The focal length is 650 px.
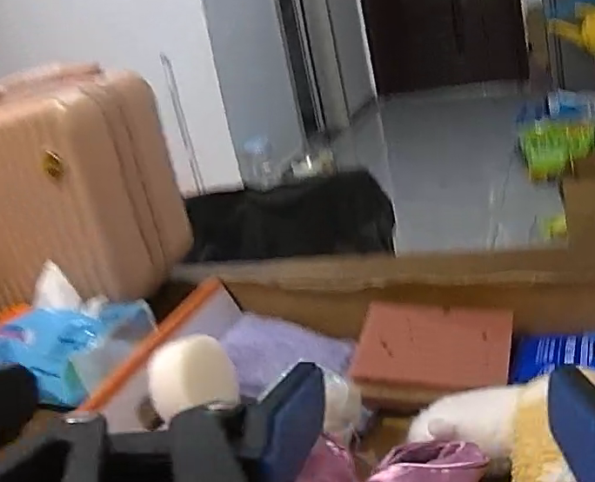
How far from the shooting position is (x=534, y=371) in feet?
1.238

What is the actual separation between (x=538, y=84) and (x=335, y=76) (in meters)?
1.374

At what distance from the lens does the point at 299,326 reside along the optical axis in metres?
0.491

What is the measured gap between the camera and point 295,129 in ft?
11.988

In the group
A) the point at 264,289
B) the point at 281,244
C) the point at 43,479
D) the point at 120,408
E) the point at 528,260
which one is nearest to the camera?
the point at 43,479

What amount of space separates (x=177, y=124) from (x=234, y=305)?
2608 mm

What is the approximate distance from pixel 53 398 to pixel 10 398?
35.2 cm

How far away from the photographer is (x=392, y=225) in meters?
1.240

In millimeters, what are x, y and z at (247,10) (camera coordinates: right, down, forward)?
(-286, -1151, 3139)

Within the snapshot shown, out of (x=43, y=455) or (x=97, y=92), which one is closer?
(x=43, y=455)

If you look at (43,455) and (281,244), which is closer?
(43,455)

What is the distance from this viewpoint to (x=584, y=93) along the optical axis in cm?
271.2

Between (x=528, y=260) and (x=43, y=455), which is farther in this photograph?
(x=528, y=260)

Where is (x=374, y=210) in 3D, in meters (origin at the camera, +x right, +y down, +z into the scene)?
(0.148, -0.058, 1.244)

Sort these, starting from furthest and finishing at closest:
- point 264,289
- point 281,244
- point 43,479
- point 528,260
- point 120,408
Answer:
point 281,244 > point 528,260 > point 264,289 > point 120,408 > point 43,479

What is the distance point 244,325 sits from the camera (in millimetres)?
502

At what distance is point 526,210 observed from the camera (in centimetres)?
247.7

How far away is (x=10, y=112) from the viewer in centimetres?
58.5

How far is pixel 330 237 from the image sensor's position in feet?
4.242

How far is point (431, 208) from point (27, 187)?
7.539 ft

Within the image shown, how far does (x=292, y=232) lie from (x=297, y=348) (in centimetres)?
87.1

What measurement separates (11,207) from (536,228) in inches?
80.82

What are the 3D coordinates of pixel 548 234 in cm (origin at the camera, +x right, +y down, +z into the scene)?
(90.6, -2.0, 223.0)
